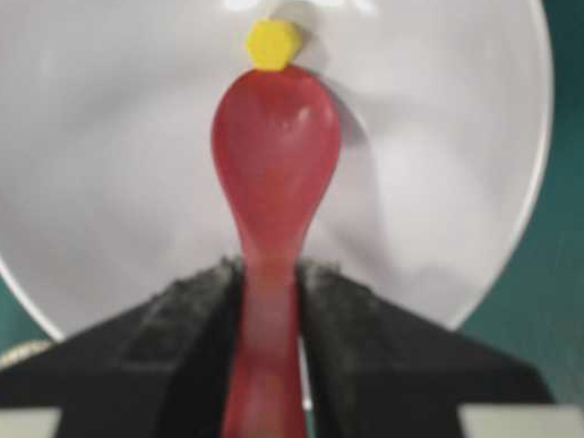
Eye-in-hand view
how far away is the bowl at (92, 219) from the camera in this shot 21.3 cm
Tell me by how much the spot at pixel (189, 14) is farther from the camera than the spot at pixel (473, 215). 4.1 cm
Find the distance between the spot at pixel (370, 187) and the camera. 21.3 cm
From the camera, how far is the tiny yellow hexagonal prism block at (274, 45)? 20.1 cm
Please report the distance between the lens and the spot at pixel (86, 199). 21.4 cm
How far off is the spot at pixel (29, 142) from whoever took this picture? 20.4 cm
Is the spot at pixel (2, 387) in excess of 6 cm from the lens? Yes
Depth reading at the spot at pixel (142, 53)? 22.2 cm
